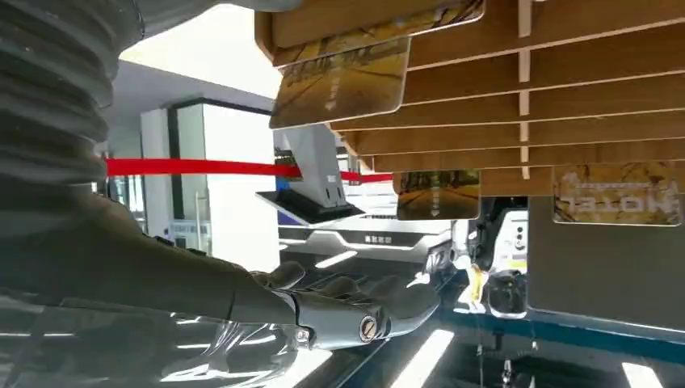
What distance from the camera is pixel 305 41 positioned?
14.6 centimetres

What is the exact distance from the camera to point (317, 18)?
0.143 meters

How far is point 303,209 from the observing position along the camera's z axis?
1397 millimetres

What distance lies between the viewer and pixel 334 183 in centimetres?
154.1

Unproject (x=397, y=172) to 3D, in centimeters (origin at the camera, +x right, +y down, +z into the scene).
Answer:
(3.9, -1.7, 24.7)

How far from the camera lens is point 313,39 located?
144mm

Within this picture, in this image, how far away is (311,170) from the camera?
1477 millimetres

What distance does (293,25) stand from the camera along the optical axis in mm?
148

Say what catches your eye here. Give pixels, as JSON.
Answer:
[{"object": "rack", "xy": [517, 90]}]

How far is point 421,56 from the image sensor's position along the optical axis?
0.142 metres
